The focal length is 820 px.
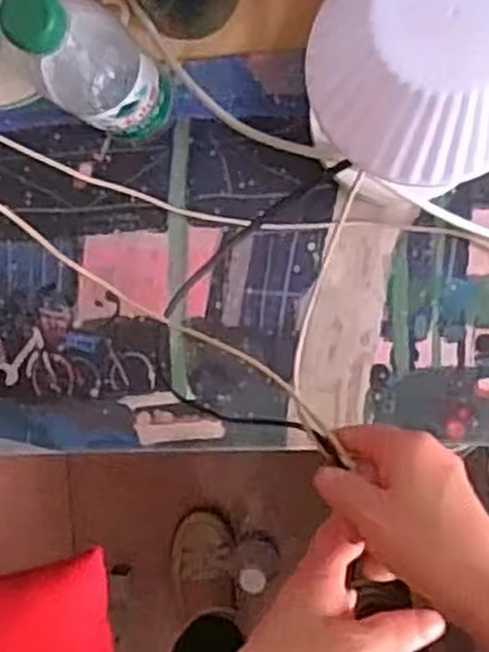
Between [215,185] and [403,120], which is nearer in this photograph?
[403,120]

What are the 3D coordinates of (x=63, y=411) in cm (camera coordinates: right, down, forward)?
(-14.4, 6.7, 64.7)

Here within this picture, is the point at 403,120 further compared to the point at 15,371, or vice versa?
the point at 15,371

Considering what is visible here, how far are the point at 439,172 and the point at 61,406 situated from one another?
0.346 m

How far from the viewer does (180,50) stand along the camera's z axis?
24.32 inches

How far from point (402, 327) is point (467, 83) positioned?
0.838 feet

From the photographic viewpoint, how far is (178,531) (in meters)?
1.235

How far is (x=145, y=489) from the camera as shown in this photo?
4.132 ft

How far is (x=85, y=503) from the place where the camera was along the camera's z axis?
4.153ft

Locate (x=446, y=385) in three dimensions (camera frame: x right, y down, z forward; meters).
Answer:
(0.148, 0.044, 0.620)

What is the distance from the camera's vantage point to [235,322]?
63.3cm

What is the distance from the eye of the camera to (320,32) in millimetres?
465

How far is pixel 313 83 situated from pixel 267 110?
14.9cm

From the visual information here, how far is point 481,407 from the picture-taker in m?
0.615

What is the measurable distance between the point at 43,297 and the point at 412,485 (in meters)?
0.351

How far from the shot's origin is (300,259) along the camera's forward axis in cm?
62.5

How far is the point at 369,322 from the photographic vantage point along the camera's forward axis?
0.624 meters

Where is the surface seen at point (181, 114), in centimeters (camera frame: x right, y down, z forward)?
(-4.8, -16.1, 62.3)

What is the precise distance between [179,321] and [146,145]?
0.138 metres

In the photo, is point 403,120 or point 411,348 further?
point 411,348

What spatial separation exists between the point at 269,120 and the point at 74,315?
0.699ft
